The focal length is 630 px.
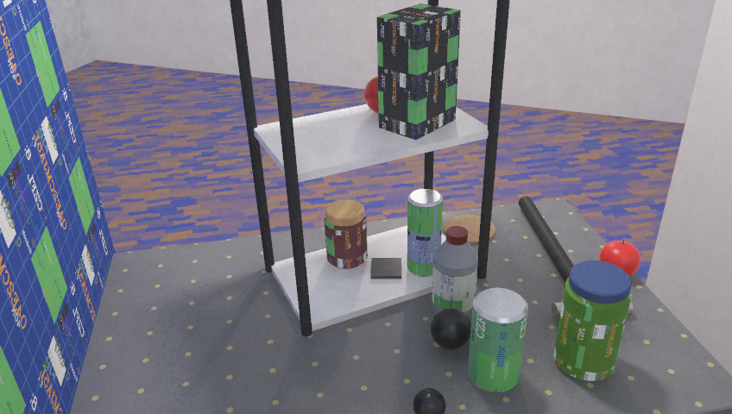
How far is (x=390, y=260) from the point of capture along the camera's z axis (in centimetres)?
102.6

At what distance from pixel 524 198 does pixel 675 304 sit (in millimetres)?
425

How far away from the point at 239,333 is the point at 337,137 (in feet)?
1.03

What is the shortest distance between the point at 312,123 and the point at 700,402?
0.62m

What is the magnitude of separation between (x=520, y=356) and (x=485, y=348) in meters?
0.05

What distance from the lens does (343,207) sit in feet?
3.28

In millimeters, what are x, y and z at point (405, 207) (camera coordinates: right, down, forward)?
(173, 2, 2786)

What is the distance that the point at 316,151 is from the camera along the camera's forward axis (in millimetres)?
838

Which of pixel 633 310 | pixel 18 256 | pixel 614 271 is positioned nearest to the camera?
pixel 18 256

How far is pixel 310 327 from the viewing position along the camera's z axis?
89.8cm

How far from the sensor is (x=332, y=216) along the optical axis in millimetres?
977

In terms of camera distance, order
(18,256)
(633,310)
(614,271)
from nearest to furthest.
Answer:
(18,256) < (614,271) < (633,310)

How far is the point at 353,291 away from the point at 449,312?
0.583 feet

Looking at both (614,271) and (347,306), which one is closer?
(614,271)

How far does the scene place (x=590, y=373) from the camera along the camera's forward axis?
801mm

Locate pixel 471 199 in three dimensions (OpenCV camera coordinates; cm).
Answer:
(47.3, -3.3, 282.9)

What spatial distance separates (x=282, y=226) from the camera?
2.68 metres

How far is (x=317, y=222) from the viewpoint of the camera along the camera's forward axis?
8.859 ft

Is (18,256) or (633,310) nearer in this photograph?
(18,256)

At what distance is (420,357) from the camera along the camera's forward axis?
2.822 ft

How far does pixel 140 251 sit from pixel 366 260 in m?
0.40

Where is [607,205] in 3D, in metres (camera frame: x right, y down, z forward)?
(1.050, -0.006, 2.751)
